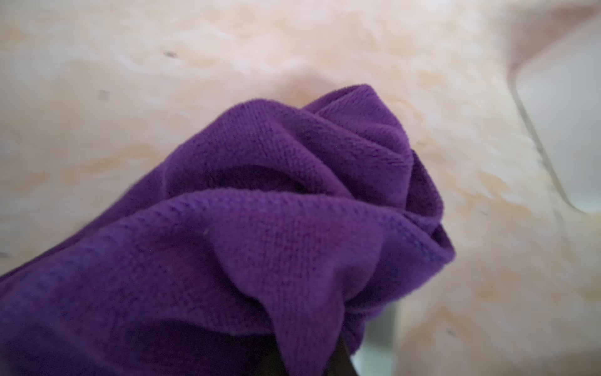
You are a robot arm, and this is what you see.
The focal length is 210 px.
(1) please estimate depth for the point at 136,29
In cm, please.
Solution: 13.7
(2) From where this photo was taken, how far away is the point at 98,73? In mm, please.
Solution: 128
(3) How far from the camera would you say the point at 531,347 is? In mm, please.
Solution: 135
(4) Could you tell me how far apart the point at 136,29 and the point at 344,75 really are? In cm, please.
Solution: 14.1
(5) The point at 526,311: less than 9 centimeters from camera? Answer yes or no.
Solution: No.
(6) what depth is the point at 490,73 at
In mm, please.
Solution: 173
